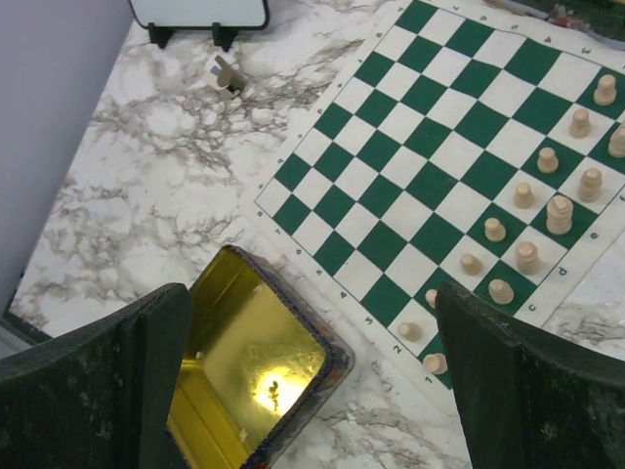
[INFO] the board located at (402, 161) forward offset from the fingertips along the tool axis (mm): 251
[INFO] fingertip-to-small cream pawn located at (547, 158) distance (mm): 278
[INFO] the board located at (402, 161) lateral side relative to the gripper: right
